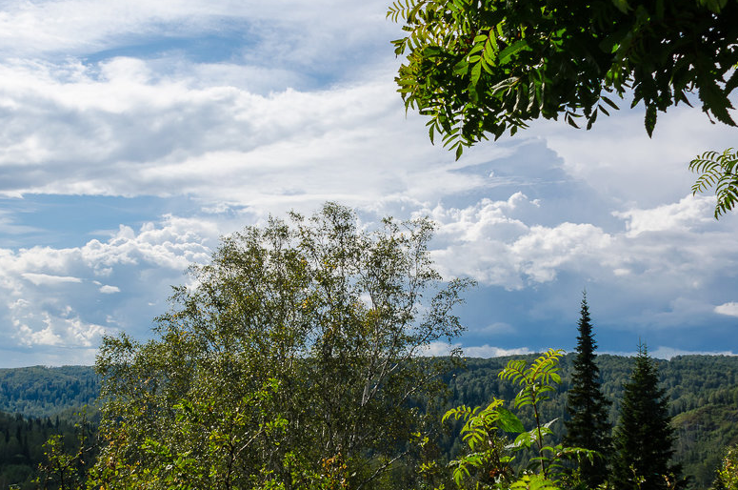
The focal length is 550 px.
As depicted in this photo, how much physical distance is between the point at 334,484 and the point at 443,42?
3.50 metres

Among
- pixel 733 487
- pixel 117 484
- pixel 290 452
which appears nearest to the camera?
pixel 117 484

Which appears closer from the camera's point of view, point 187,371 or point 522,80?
point 522,80

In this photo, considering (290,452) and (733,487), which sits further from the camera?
(733,487)

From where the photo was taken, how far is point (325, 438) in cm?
2278

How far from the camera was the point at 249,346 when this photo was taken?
21427 mm

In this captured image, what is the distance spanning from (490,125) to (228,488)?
9.98 feet

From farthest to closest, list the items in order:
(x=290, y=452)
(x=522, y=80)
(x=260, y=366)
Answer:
(x=260, y=366) > (x=290, y=452) > (x=522, y=80)

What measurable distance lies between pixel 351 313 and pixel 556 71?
71.7 feet

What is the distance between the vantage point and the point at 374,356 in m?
24.1

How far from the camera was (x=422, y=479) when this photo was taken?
21977mm

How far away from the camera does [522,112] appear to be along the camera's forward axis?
2447 mm

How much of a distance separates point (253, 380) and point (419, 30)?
19.1 metres

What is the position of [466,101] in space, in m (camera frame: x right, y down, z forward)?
(0.46, -0.71, 2.88)

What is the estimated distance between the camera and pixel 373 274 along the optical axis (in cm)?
2550

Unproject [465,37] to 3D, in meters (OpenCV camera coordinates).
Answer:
(0.42, -0.95, 2.68)

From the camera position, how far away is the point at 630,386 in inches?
1397

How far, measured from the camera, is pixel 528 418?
237cm

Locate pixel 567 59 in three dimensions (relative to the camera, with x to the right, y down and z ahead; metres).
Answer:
(0.74, -0.70, 2.27)

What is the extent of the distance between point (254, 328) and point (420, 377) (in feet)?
25.4

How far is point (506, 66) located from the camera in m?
2.55

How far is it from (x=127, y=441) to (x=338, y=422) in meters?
18.4

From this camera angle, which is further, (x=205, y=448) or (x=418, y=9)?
(x=205, y=448)
